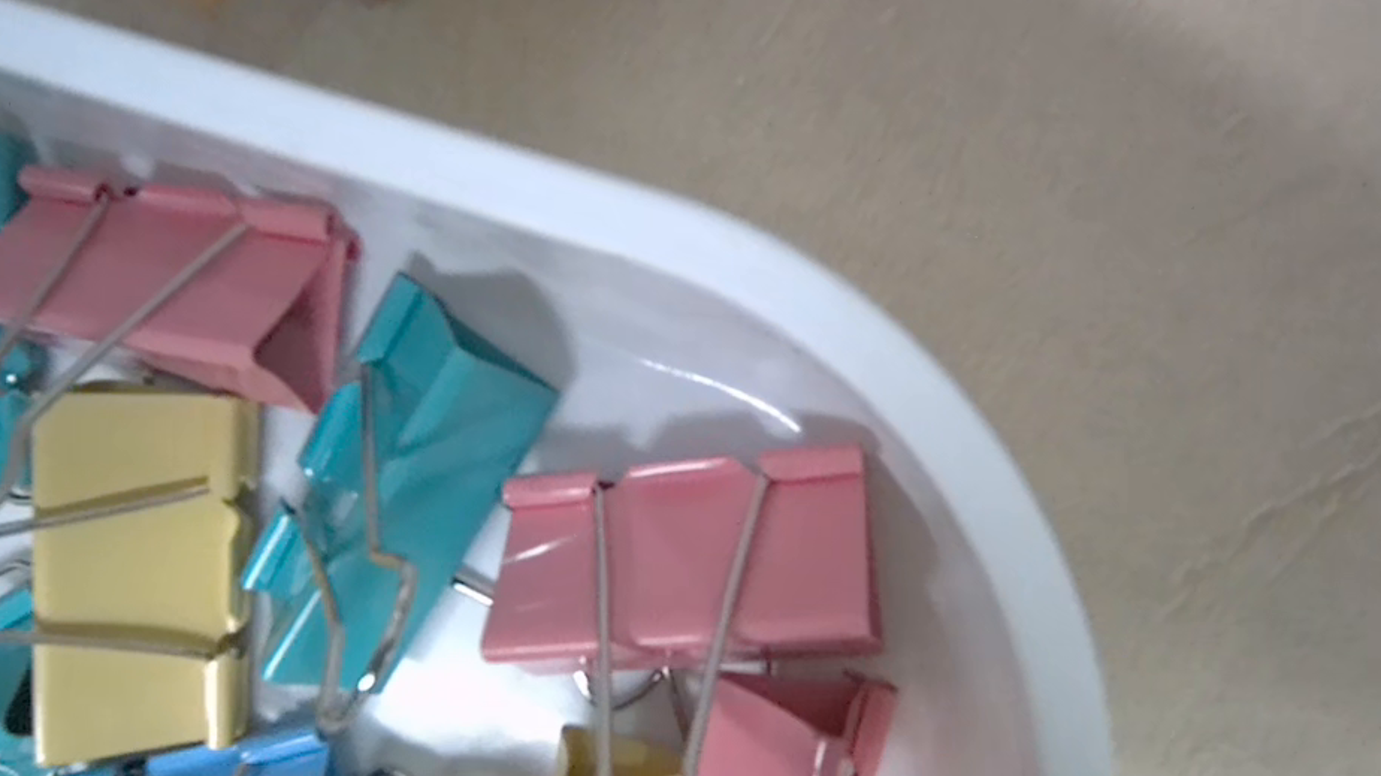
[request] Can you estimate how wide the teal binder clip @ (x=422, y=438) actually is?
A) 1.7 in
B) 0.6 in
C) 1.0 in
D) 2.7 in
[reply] C
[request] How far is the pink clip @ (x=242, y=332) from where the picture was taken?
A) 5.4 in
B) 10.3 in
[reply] A
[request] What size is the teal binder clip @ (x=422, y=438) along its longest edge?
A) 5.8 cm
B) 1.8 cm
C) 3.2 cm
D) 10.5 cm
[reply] A
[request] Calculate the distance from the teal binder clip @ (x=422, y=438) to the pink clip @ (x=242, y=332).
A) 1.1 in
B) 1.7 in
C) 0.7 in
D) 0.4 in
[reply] A
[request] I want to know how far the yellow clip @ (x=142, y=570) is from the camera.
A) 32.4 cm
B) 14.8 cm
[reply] B
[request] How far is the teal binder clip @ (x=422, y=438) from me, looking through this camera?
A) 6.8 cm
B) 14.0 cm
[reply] B
